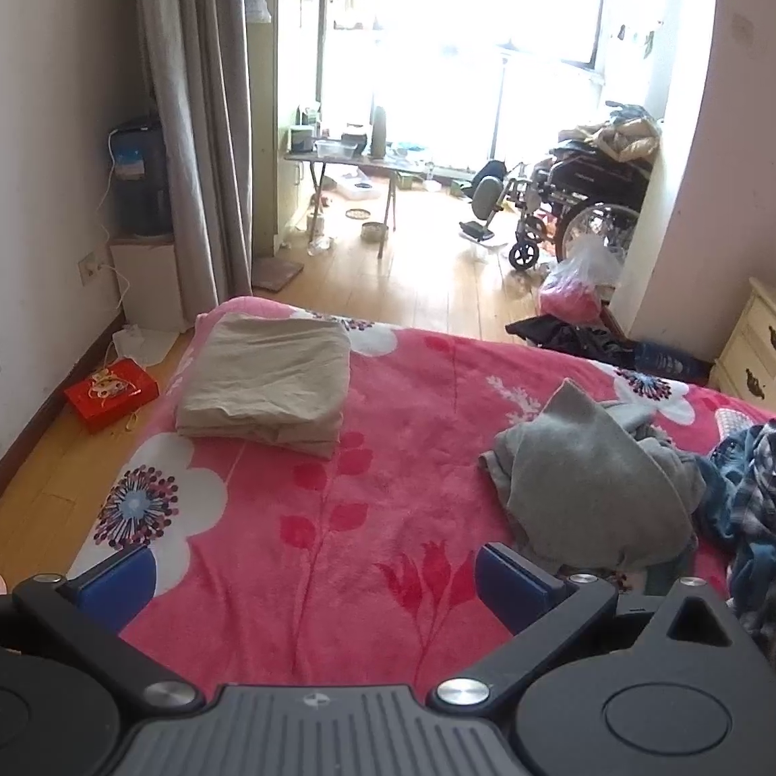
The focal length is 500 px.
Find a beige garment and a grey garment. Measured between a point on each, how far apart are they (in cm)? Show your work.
Beige garment: pixel (270, 381), depth: about 70.9 cm
Grey garment: pixel (592, 490), depth: about 53.0 cm
Offset across the image: about 41.9 cm
Depth offset = 70.9 - 53.0 = 17.9 cm
Distance = sqrt(offset across the image^2 + depth offset^2) = sqrt(41.9^2 + 17.9^2) = 45.6 cm
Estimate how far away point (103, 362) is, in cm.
158.1
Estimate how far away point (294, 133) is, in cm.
187.3
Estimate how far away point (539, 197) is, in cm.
191.2
